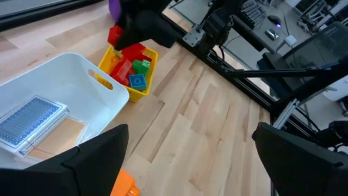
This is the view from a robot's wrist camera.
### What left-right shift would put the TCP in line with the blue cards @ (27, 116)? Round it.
left: 23 cm

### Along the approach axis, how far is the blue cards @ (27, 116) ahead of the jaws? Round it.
14 cm

